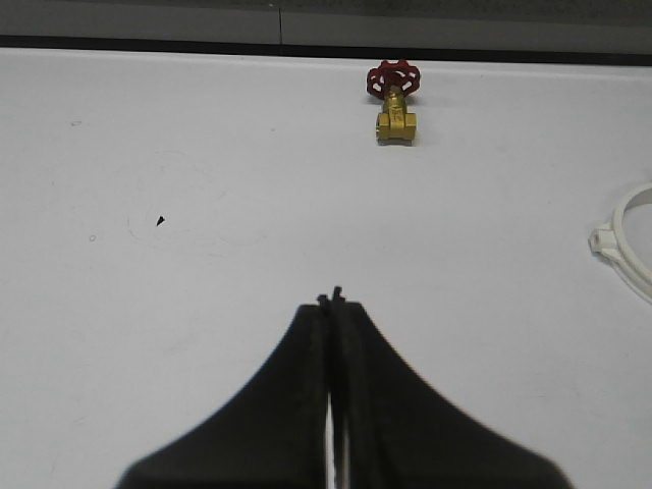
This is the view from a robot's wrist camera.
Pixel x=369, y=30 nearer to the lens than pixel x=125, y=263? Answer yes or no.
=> No.
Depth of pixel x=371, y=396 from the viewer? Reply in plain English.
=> Pixel x=371, y=396 sits 3.1 in from the camera.
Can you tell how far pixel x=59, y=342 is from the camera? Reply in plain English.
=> From the lens, pixel x=59, y=342 is about 13.3 in away.
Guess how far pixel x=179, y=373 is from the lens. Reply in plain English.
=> The photo places pixel x=179, y=373 at a depth of 12.9 in.
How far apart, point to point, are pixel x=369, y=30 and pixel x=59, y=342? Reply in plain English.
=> The direct distance between pixel x=369, y=30 and pixel x=59, y=342 works out to 16.4 in.
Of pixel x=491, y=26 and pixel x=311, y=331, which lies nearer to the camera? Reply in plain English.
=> Out of pixel x=491, y=26 and pixel x=311, y=331, closest to the camera is pixel x=311, y=331.
